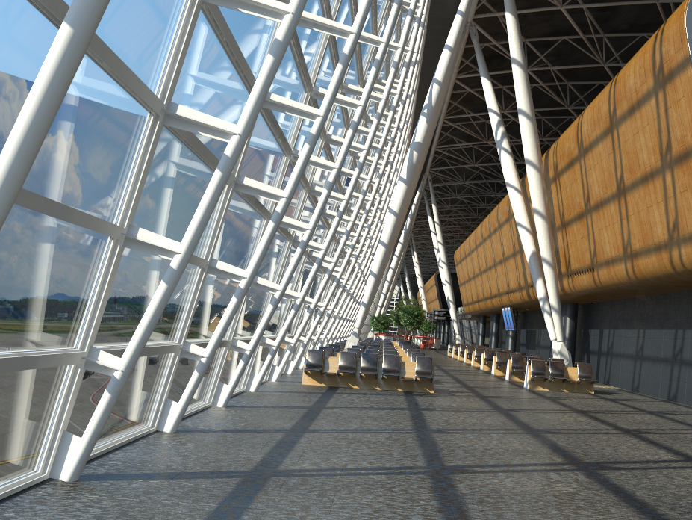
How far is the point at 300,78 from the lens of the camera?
10.7m

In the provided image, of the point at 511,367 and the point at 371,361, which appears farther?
the point at 511,367

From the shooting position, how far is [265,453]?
7.23m

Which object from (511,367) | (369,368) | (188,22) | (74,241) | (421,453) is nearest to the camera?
(74,241)

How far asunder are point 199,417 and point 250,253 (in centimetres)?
279

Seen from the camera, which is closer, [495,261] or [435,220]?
[495,261]

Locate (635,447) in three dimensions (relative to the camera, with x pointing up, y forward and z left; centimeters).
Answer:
(-271, 929, -422)

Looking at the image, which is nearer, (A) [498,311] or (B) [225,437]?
(B) [225,437]

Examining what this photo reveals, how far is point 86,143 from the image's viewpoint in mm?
4904

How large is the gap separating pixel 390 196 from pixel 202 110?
2085 centimetres

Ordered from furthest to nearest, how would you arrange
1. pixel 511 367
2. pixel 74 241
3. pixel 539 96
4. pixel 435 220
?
pixel 435 220
pixel 539 96
pixel 511 367
pixel 74 241

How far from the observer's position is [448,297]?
58.0 meters

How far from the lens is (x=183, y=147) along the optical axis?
6743mm

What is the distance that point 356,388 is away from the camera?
618 inches

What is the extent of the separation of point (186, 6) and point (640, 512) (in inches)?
233

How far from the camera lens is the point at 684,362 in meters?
17.3

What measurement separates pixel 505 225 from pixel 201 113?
88.5 ft

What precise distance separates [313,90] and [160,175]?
5.52 m

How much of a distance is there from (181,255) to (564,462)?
5.23 m

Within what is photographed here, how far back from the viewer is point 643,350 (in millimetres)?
20077

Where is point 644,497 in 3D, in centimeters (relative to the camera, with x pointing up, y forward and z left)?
(-232, 620, -293)

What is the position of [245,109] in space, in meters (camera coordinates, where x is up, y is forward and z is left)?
(1.27, 5.80, 0.86)

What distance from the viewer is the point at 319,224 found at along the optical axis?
17.6m
